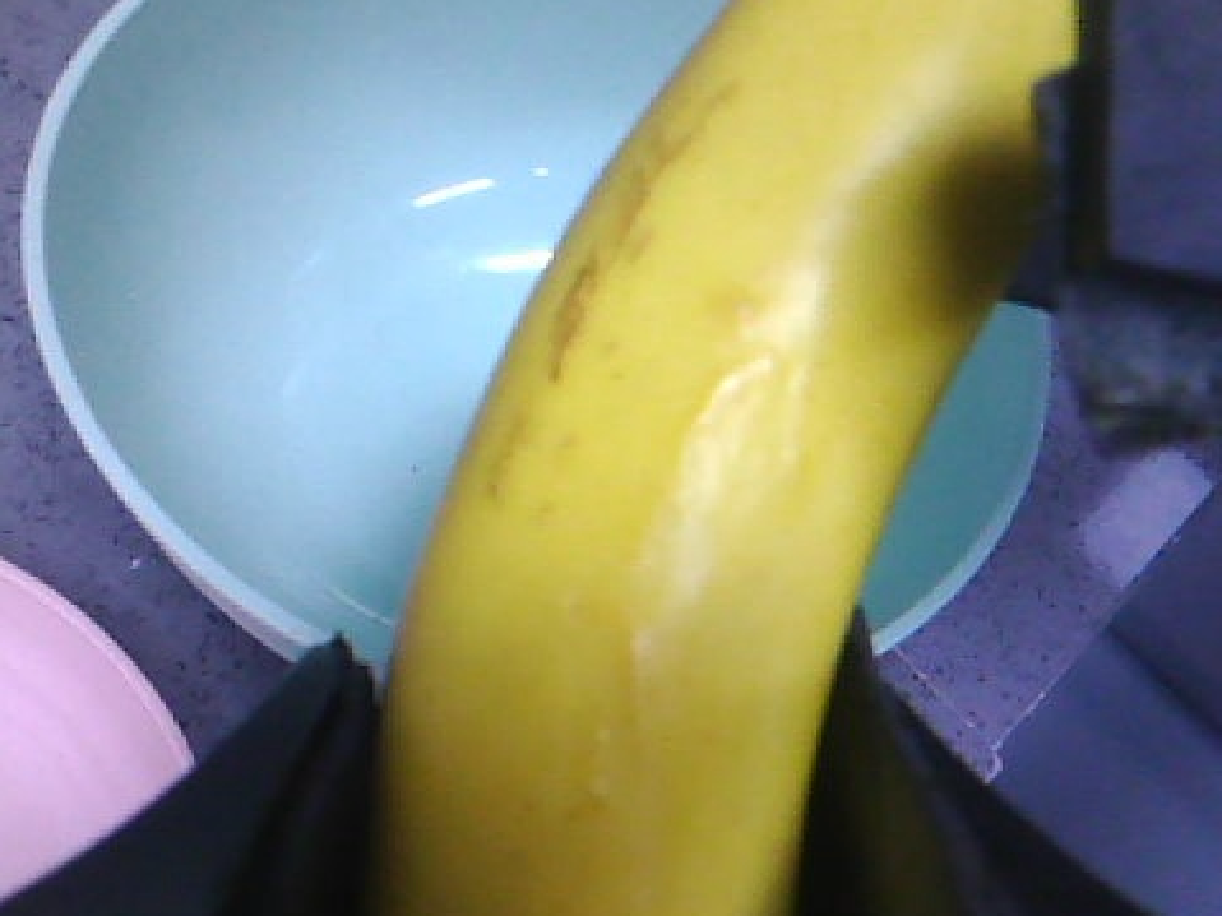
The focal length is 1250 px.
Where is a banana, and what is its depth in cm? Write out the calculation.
Location: (766, 294)
Endpoints: (475, 424), (868, 554)
Size in pixels = sqrt((868 - 475)^2 + (554 - 424)^2) = 414 px
Actual size: about 3.4 cm
Distance from the camera = focal length * actual size / size in pixels = 1250 * 3.4 / 414 = 10.3 cm
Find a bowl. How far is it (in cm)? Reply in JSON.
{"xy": [317, 154], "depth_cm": 30.1}
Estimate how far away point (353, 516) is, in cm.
28.4
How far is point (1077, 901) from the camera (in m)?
0.081
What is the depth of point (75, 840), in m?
0.247
